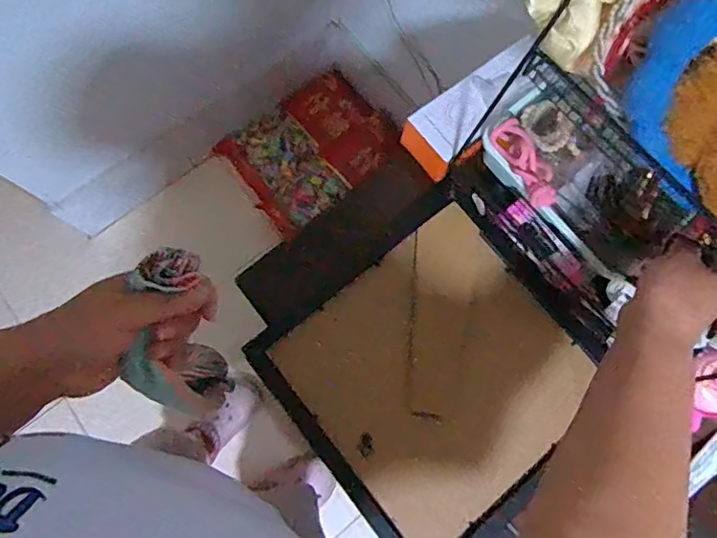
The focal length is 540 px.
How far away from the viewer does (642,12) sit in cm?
33.2

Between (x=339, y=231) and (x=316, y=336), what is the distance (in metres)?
0.108

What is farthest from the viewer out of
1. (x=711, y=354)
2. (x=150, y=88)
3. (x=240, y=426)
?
(x=240, y=426)

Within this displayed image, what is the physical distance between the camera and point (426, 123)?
0.535 m

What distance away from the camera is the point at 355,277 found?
558mm

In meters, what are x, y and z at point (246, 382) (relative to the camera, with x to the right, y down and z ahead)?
(-0.229, 0.228, 1.139)

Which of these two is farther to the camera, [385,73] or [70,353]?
[385,73]

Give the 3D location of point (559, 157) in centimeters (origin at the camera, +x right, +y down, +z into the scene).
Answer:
(19.4, -10.9, 51.4)

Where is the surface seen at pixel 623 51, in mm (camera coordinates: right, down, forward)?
(181, -149, 355)

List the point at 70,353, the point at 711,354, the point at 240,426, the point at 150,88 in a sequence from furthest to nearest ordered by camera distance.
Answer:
the point at 240,426, the point at 150,88, the point at 711,354, the point at 70,353

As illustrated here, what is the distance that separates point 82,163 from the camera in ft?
3.428

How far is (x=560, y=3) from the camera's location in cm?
34.0

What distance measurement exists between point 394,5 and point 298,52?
30.7 centimetres

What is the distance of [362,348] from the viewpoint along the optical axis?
0.554m

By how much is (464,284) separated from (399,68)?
2.410 feet

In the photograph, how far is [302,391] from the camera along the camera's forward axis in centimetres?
54.2

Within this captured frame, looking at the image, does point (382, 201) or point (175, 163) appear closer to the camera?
point (382, 201)

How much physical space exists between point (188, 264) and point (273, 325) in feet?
0.611

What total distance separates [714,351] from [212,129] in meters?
1.027

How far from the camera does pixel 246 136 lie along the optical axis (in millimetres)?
1235

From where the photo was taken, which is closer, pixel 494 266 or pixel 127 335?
pixel 127 335

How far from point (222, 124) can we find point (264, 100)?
109mm

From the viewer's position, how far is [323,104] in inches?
49.00
